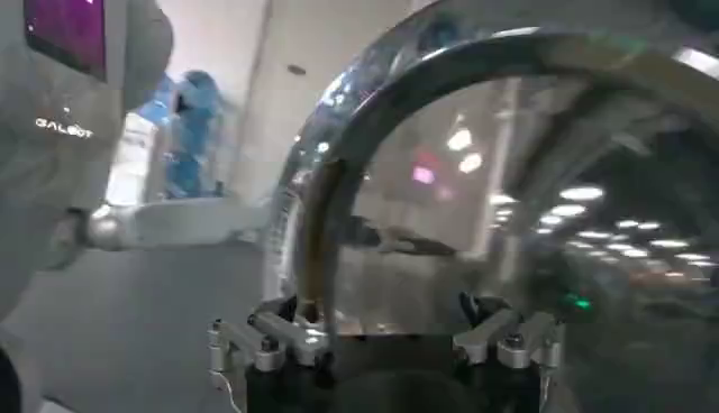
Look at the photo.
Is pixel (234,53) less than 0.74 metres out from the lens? nope
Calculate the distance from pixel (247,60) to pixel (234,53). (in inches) I get 2.9 inches.
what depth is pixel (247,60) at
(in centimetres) Its depth is about 182.2 centimetres.
